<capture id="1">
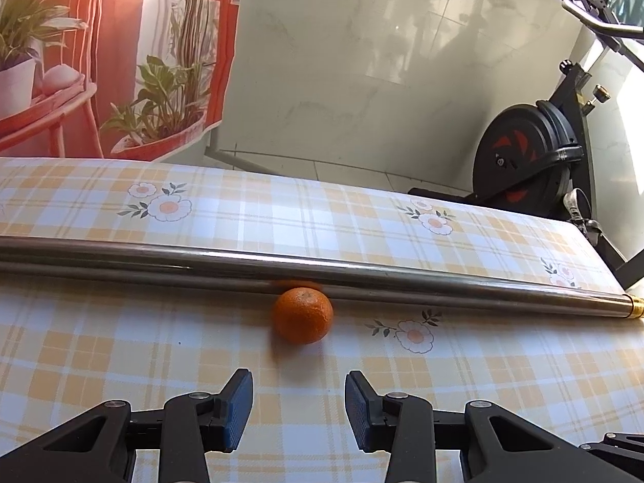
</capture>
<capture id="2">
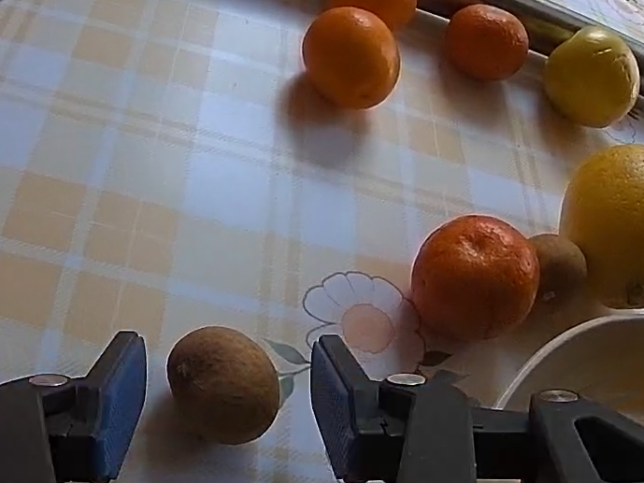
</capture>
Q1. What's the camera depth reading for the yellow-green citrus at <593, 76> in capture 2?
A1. 27.8 centimetres from the camera.

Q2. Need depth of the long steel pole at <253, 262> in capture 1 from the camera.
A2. Maybe 25.0 centimetres.

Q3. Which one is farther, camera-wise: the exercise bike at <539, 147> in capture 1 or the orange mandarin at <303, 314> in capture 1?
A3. Probably the exercise bike.

